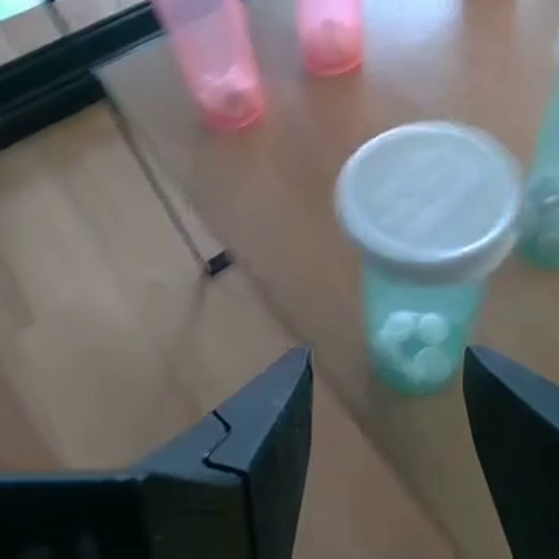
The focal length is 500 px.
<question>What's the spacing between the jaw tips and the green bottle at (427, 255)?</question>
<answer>3.7 cm in a straight line.</answer>
